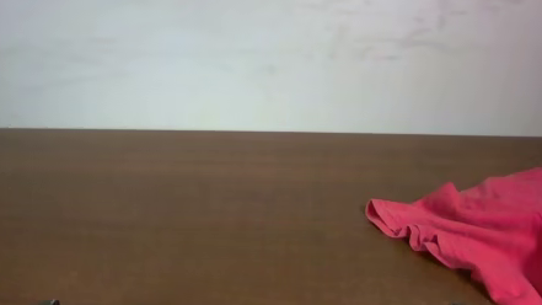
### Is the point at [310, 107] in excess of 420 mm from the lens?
Yep.

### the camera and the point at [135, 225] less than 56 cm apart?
Yep.

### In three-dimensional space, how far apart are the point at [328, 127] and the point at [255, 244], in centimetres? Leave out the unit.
29.2

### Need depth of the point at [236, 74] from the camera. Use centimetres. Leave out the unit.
60.7

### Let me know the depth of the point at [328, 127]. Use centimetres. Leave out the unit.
62.5

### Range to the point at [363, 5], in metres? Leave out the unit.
0.545

